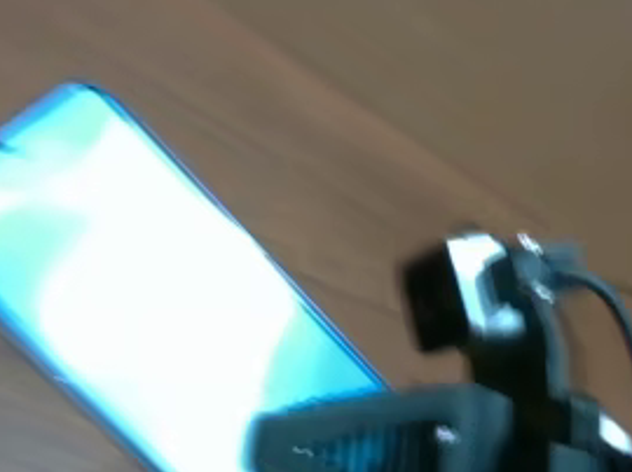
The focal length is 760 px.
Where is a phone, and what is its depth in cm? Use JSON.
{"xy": [134, 290], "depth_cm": 23.0}
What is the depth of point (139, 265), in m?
0.232
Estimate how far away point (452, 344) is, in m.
0.292
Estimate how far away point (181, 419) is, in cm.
22.7
